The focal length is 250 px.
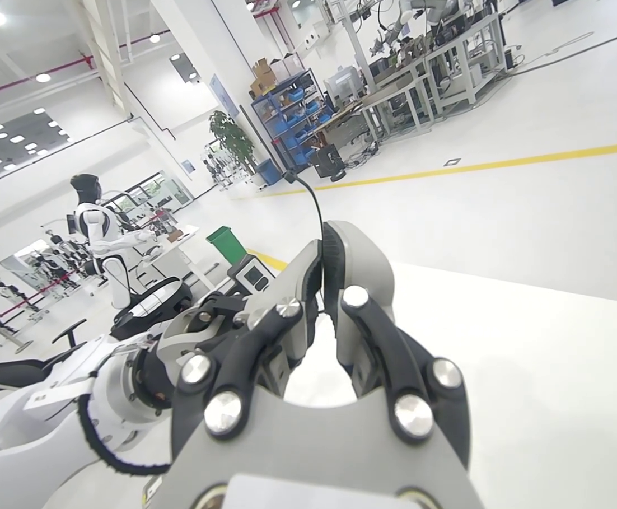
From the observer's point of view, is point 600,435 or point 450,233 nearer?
point 600,435

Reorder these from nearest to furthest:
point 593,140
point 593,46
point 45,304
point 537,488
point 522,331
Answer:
1. point 537,488
2. point 522,331
3. point 593,140
4. point 593,46
5. point 45,304

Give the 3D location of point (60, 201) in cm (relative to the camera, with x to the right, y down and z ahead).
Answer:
(-520.1, -115.4, 548.2)

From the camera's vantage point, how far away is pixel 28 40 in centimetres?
433.6

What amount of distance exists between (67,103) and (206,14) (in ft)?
12.68

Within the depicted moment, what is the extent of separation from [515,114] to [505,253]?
194.0 centimetres

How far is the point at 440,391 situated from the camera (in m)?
0.07

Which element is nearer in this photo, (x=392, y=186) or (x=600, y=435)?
(x=600, y=435)

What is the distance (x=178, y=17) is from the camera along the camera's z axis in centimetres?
391.8

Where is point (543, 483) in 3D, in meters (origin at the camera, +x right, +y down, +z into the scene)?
(0.209, 0.201, 0.223)

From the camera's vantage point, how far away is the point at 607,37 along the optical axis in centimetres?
235.4

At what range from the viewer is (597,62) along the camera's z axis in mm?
2100

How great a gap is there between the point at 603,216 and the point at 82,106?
27.636 feet

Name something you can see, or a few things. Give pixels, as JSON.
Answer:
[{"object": "thin black zip tie", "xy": [319, 211]}]

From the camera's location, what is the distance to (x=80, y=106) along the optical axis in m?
5.58

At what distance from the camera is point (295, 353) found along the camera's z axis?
3.50 inches

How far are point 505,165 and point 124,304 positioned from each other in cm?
346.8

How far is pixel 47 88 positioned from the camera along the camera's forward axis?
5209 mm
